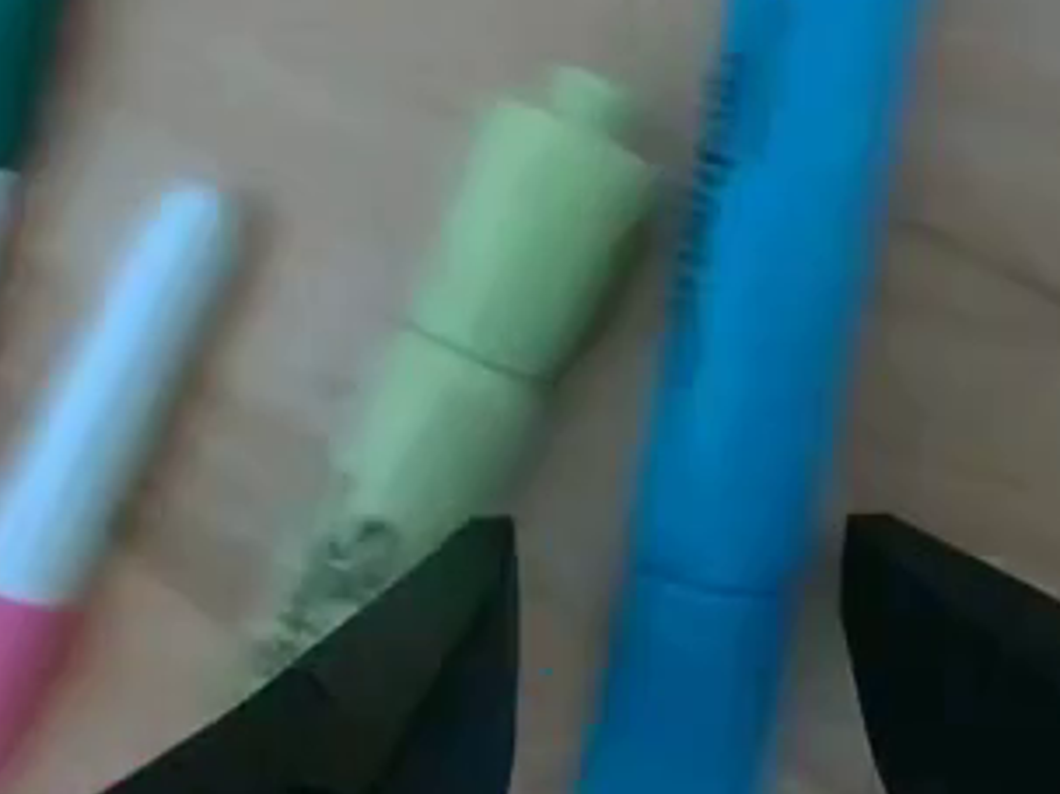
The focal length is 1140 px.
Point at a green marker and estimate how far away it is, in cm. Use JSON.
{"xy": [453, 383], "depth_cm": 12.3}
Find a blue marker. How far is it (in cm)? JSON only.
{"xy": [781, 243], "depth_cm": 10.8}
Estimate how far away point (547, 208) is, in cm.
12.0
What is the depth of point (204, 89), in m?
0.15
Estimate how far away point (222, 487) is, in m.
0.14
